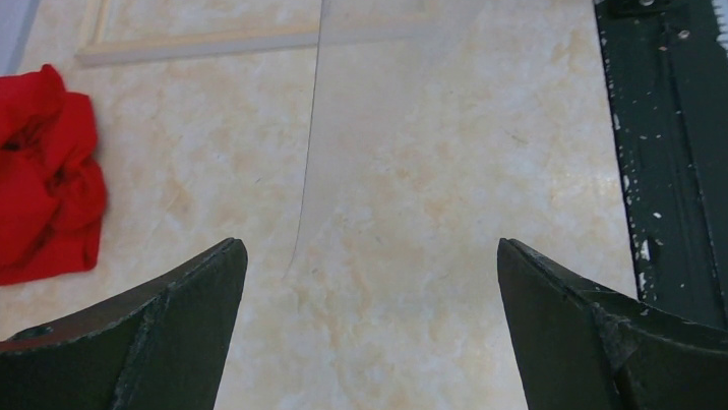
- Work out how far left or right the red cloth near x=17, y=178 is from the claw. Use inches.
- Left: 13.4 inches
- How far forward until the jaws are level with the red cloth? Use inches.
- Around 7.9 inches
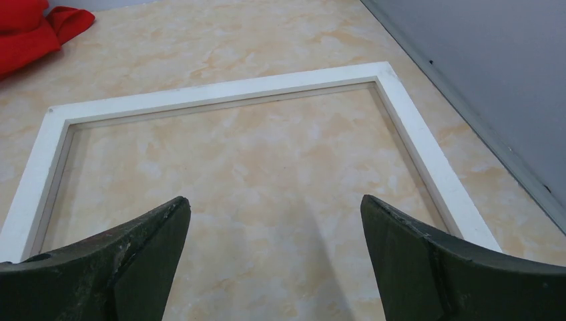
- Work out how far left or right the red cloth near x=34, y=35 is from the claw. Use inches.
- Left: 10.7 inches
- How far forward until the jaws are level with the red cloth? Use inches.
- Around 9.2 inches
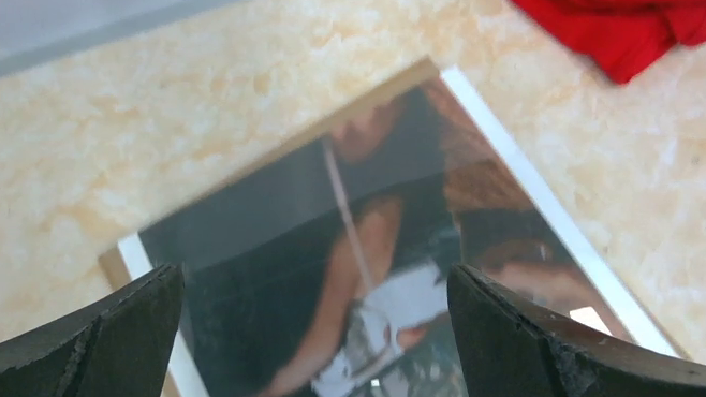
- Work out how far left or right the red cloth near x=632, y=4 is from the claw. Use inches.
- Right: 9.0 inches
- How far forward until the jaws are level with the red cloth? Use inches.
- Around 9.7 inches
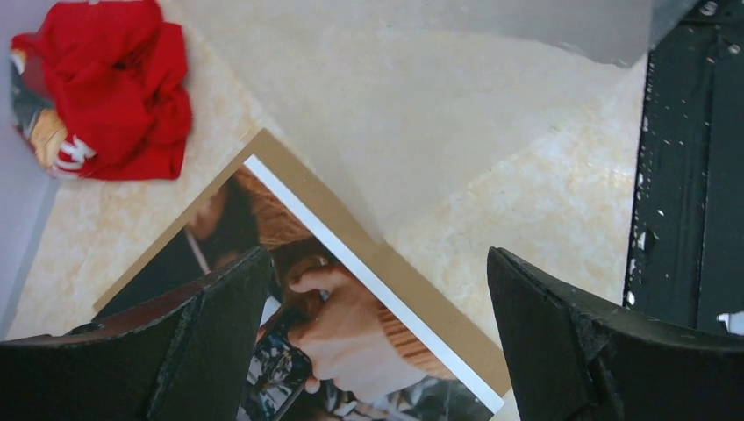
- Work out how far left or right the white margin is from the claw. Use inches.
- Left: 1.5 inches
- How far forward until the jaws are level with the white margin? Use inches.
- Around 6.2 inches
